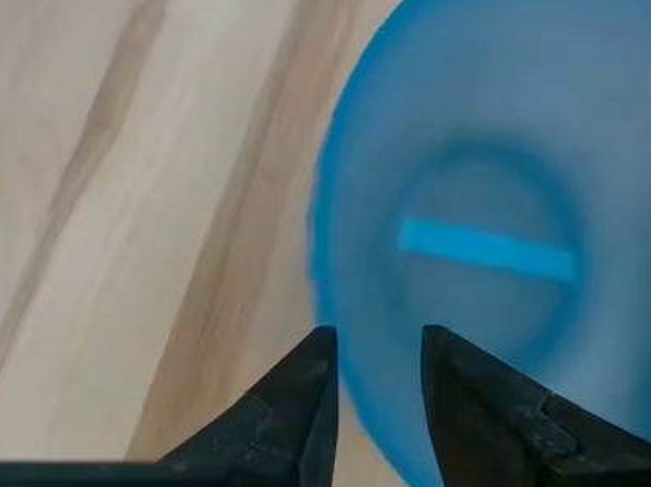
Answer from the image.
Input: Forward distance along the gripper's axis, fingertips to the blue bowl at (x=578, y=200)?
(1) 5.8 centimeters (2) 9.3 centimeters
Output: (2)
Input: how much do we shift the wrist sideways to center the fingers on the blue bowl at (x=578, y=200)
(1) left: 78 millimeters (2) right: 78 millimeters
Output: (2)
